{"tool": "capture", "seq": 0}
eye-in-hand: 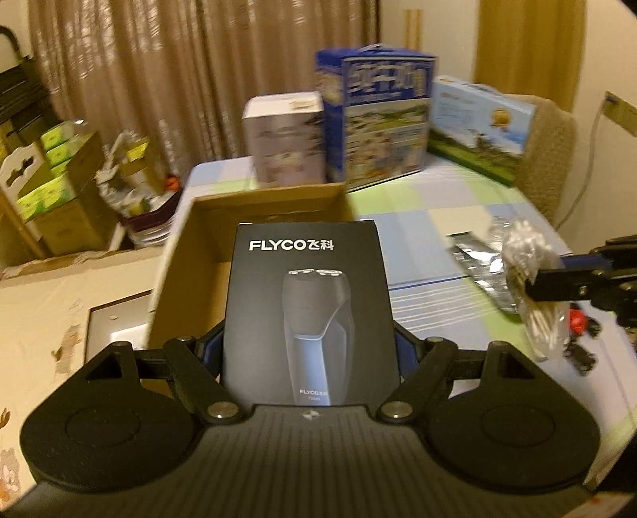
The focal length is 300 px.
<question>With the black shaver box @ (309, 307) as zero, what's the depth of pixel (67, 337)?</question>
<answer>52.8 centimeters</answer>
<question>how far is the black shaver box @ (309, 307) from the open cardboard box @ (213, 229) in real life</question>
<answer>33.5 centimeters</answer>
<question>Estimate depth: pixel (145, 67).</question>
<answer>111.6 centimeters</answer>
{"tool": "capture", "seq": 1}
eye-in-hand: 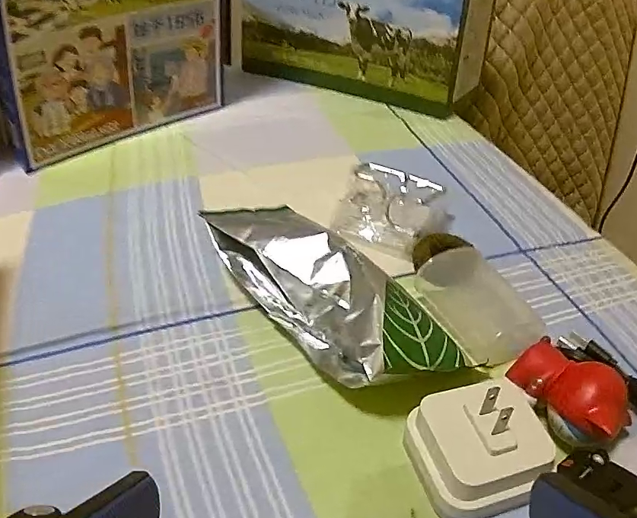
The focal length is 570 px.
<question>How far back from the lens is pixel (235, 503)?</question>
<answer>24.6 centimeters</answer>
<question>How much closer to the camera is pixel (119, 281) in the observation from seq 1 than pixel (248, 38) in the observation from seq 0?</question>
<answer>77.2 centimeters</answer>
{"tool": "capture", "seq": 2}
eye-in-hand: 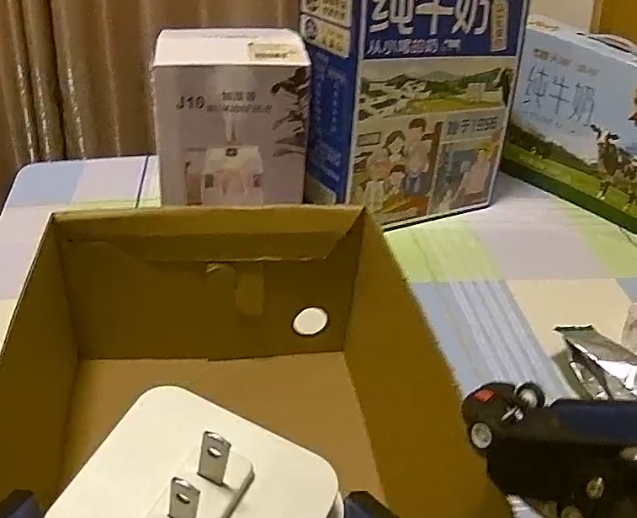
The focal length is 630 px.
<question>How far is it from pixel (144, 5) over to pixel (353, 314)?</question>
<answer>123.6 centimeters</answer>
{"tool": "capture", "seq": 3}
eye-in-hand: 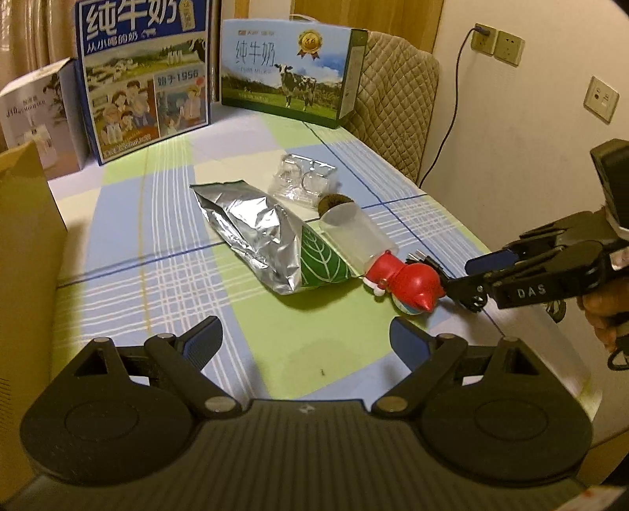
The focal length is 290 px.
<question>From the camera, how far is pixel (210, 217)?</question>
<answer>29.3 centimeters</answer>
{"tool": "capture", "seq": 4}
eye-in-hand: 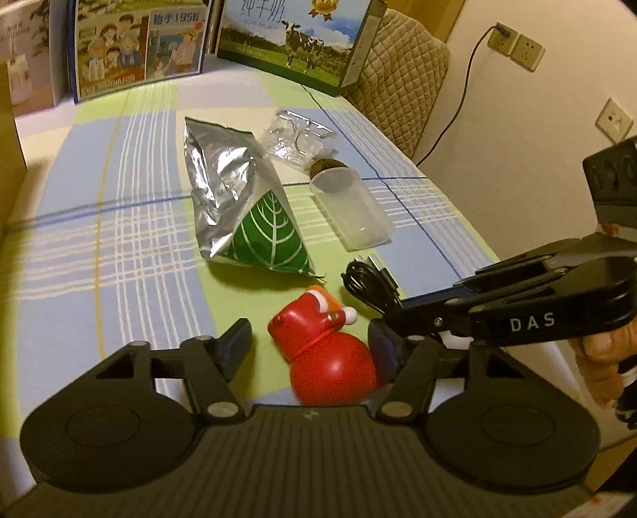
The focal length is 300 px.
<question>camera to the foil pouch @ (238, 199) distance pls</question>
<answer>20.7 centimeters</answer>
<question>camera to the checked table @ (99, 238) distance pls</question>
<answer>18.8 centimeters</answer>
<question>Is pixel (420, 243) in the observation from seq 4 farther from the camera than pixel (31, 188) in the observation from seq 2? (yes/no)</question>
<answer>no</answer>
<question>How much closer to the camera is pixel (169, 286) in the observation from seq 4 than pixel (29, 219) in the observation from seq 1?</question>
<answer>24.8 centimeters</answer>
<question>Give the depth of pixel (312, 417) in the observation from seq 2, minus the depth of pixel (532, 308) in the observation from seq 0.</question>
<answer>30.5 centimeters</answer>
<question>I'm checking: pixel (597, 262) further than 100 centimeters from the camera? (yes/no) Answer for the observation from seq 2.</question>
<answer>no</answer>
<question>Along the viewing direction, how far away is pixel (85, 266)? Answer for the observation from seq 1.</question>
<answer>38.5 centimeters</answer>
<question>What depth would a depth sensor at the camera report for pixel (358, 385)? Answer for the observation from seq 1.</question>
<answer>27.7 centimeters</answer>
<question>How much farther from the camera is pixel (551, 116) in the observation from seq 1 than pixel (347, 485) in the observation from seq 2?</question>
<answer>48.1 centimeters</answer>
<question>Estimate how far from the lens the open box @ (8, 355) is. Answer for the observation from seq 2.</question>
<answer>27.6 centimeters</answer>
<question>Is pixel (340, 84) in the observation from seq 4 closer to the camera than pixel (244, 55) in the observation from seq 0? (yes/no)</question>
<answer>yes</answer>
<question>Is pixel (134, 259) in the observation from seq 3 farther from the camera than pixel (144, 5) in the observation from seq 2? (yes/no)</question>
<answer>no</answer>
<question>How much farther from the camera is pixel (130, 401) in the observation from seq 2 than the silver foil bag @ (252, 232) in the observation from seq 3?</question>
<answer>15.1 centimeters</answer>
